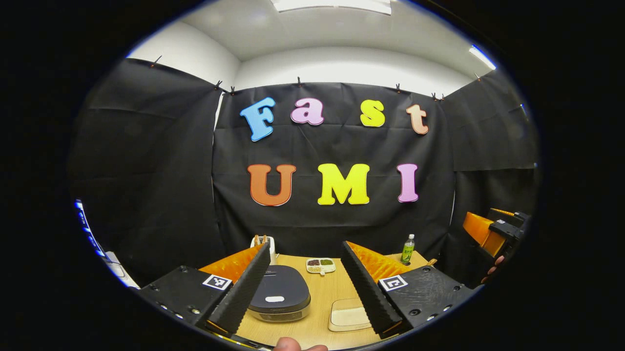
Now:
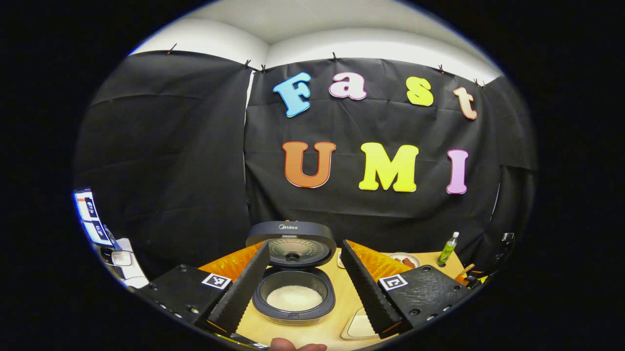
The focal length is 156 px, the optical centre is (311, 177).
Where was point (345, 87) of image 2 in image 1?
[305, 113]
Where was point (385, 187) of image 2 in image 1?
[341, 201]
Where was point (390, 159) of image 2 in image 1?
[344, 177]
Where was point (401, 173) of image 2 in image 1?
[354, 188]
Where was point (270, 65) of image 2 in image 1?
[239, 87]
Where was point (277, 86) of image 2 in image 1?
[244, 109]
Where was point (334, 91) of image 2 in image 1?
[295, 117]
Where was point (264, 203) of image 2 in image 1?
[233, 221]
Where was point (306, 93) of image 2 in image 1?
[270, 118]
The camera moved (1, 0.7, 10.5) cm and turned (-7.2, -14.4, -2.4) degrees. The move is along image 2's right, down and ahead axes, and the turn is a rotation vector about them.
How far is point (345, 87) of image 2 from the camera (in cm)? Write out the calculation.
Same point in image 1: (305, 113)
Lens distortion: too large to triangulate
Depth by eye: about 77.2 cm
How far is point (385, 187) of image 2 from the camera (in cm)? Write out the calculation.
Same point in image 1: (341, 201)
Lens distortion: too large to triangulate
Depth by eye: about 77.6 cm
